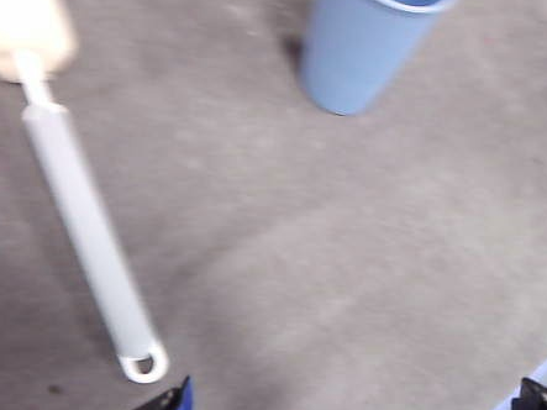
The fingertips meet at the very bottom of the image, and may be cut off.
Given the gripper's current pointing direction, how far ahead of the fingertips is the brush seen at (80, 235)? -> about 17.2 cm
Checking alignment with the brush seen at (80, 235): does the arm go left or right? -> left
